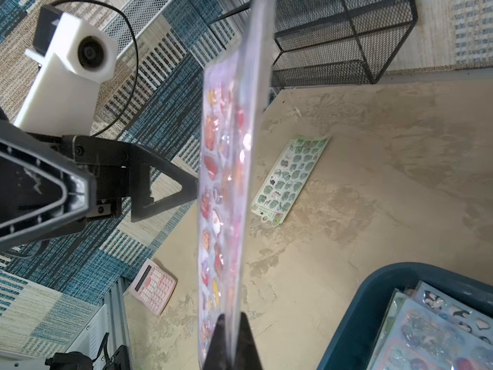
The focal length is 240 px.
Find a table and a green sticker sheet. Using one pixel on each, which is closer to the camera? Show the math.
Table: pixel (410, 163), depth ≈ 34.4 cm
Green sticker sheet: pixel (290, 177), depth ≈ 48.0 cm
Comparison: 34.4 < 48.0
Answer: table
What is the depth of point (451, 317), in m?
0.21
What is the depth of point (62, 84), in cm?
17.2
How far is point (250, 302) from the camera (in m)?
0.39
